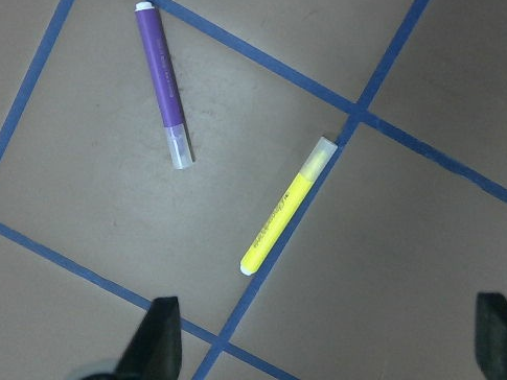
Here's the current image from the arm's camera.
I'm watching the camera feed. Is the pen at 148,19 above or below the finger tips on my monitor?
above
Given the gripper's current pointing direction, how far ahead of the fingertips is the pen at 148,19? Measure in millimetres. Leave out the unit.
222
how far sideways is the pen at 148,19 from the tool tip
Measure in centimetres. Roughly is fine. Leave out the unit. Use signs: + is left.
12
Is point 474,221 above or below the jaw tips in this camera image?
above
